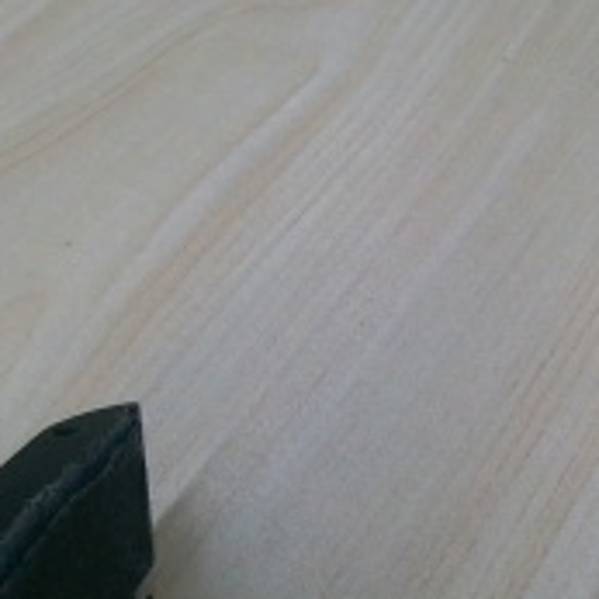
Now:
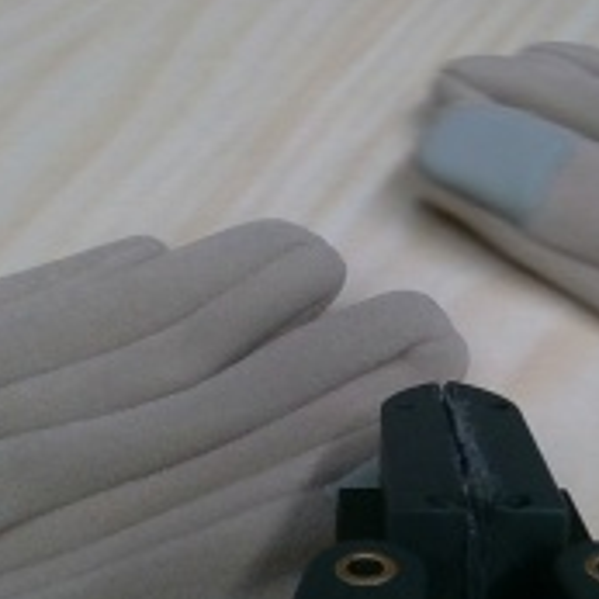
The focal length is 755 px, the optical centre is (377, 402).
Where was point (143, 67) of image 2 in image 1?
out of view
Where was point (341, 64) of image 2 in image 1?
out of view
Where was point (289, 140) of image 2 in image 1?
out of view
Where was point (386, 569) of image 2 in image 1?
on the gripper
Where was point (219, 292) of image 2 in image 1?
out of view
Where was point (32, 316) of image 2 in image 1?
out of view
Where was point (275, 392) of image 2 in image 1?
out of view
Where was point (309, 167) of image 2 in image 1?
out of view
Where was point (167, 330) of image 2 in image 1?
out of view
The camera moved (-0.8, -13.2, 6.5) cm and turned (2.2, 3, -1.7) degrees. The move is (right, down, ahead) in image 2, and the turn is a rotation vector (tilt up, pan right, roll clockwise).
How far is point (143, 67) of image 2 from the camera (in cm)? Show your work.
Same point in image 1: out of view, so can't triangulate
Depth ≈ 17.1 cm
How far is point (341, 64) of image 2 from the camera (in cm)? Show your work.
Same point in image 1: out of view, so can't triangulate
Depth ≈ 17.7 cm
